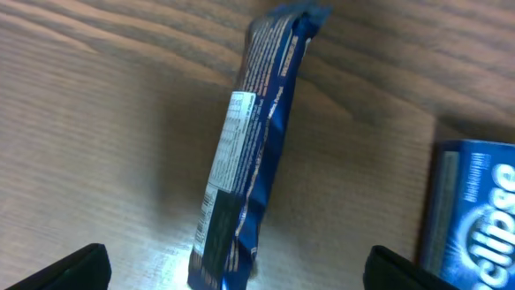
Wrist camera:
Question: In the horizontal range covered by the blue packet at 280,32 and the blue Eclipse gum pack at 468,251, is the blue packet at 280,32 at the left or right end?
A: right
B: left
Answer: B

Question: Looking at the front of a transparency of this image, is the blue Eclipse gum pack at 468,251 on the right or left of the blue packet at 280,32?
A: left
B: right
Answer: B

